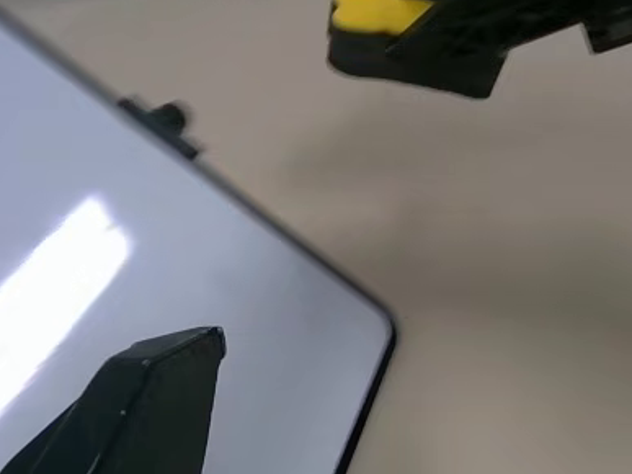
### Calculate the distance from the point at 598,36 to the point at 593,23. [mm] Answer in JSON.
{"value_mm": 6}

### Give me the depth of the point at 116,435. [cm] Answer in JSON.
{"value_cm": 6.5}

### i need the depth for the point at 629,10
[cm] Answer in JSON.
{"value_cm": 19.4}

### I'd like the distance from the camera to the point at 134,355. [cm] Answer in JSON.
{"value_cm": 8.3}

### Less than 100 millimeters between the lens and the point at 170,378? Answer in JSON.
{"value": true}

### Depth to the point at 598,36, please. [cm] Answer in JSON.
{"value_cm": 20.8}

